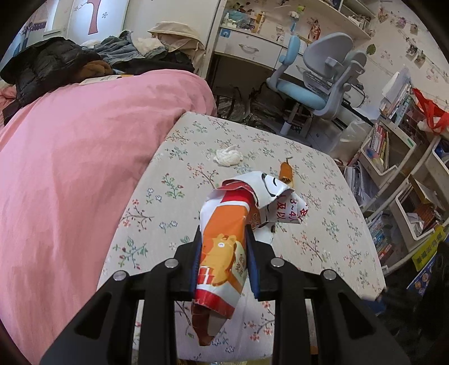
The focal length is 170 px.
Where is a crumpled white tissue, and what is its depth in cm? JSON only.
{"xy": [228, 156], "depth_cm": 31.9}
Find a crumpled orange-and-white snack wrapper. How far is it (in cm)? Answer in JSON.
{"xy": [224, 247], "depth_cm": 8.2}
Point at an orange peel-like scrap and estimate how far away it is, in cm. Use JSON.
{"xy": [287, 173], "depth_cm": 33.1}
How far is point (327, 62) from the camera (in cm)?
53.6
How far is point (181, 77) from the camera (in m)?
0.523
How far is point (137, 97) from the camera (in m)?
0.327
